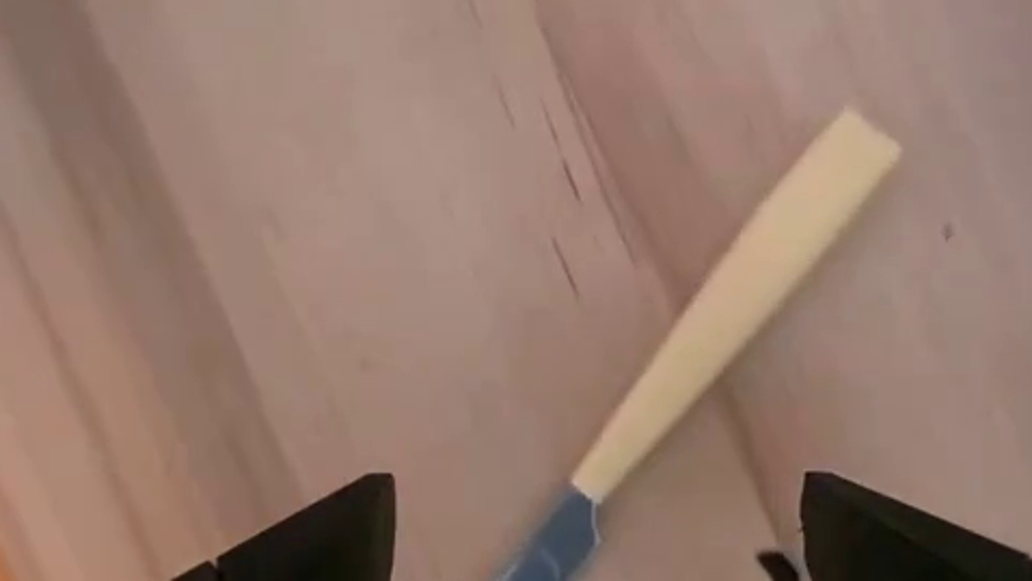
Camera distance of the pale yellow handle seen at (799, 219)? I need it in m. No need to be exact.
0.17 m
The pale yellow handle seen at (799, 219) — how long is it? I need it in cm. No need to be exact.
11 cm
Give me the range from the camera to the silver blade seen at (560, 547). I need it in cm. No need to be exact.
18 cm
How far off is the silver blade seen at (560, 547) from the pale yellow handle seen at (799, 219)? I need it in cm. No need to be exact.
10 cm
